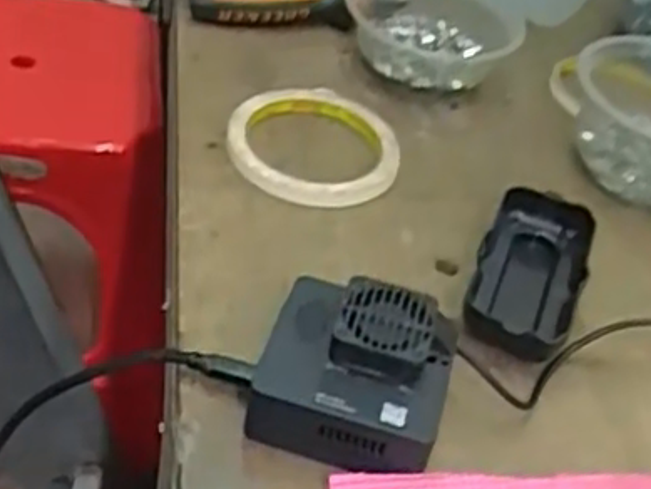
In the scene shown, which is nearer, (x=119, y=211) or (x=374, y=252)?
(x=374, y=252)

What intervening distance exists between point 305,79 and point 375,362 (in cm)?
25.2

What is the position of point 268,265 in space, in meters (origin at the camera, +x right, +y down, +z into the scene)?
(-0.028, 0.010, 0.490)

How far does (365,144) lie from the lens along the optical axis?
0.58m

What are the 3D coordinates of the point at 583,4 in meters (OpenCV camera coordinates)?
(0.185, -0.172, 0.698)

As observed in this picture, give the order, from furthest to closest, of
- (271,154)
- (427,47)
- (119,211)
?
(119,211) > (427,47) > (271,154)

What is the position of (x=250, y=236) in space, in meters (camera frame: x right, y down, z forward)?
(-0.038, -0.004, 0.508)

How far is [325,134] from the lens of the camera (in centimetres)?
58.6

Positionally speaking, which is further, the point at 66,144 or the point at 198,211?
the point at 66,144

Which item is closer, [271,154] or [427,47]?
[271,154]

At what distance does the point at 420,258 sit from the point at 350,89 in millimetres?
158

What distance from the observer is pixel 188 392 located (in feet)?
1.42

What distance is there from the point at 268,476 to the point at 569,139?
0.30 metres

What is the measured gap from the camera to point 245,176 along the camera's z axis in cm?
54.0

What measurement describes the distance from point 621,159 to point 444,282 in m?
0.16

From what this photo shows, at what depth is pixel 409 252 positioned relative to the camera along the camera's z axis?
0.52 m

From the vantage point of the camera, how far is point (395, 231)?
527 millimetres

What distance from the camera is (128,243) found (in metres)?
0.96

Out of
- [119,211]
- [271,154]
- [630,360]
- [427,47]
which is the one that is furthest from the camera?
[119,211]

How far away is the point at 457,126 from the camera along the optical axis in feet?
2.00

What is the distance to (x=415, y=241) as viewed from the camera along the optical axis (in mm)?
523

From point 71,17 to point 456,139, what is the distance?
1.833 feet

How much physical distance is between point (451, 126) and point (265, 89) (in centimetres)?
11.8
